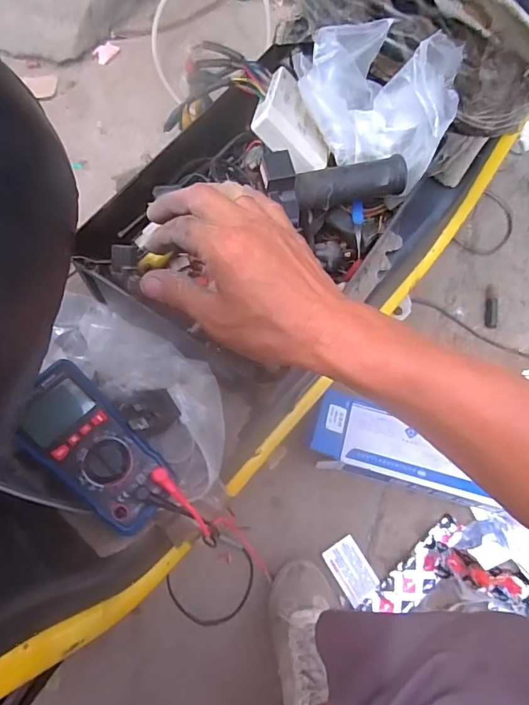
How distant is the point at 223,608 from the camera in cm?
69.2

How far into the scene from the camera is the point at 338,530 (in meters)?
0.735

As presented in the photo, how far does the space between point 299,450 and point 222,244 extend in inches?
20.90

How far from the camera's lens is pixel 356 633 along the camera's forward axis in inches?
19.24

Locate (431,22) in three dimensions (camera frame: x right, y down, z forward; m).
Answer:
(0.153, -0.301, 0.431)

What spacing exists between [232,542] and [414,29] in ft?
2.231

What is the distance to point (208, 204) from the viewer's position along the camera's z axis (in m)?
0.316

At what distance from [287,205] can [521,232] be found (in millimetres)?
705

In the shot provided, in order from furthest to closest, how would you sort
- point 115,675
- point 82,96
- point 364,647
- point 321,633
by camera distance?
point 82,96 → point 115,675 → point 321,633 → point 364,647

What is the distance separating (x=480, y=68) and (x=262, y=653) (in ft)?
2.496

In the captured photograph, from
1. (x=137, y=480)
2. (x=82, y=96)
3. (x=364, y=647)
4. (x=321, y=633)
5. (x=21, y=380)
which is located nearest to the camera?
(x=21, y=380)

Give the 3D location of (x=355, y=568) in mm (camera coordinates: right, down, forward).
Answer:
(138, 327, 712)

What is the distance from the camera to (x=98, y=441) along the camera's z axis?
1.199 feet

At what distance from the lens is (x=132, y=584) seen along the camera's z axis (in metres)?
0.413

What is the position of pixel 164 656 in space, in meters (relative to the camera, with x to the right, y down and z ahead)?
(-0.141, 0.428, 0.663)

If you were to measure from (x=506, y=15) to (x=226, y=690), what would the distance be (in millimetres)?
837

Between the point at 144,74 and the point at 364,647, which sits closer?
the point at 364,647

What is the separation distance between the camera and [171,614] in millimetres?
672

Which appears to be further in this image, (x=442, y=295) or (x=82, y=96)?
(x=82, y=96)

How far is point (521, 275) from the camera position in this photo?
34.34 inches

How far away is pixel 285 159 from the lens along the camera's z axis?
0.391m

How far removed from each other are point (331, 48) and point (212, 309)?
0.283m

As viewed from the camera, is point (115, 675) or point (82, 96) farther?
point (82, 96)
